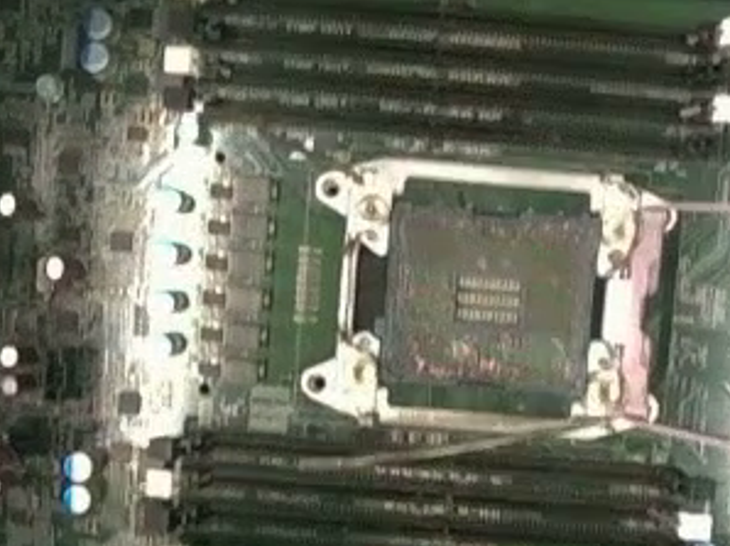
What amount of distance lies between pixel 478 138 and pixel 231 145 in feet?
0.234

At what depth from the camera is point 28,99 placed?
29.1 centimetres

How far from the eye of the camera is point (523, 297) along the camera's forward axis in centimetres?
27.7

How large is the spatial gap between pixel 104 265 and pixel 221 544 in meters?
0.089

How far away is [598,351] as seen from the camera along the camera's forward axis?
27.5 centimetres

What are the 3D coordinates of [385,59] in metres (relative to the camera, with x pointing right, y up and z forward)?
(0.006, 0.061, 0.281)

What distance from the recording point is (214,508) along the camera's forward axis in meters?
0.282

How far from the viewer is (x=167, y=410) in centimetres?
28.9

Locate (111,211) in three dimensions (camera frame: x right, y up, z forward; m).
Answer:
(-0.073, 0.017, 0.290)

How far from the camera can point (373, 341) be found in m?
0.281

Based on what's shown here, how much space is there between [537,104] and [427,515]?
124mm

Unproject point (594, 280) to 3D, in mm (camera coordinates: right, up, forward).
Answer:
(66, -2, 275)

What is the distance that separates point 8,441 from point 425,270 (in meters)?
0.128

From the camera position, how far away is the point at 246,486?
286 mm

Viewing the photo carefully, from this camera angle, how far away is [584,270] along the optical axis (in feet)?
0.903

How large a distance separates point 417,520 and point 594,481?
5.3cm

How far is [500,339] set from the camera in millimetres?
278

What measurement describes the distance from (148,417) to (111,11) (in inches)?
4.64
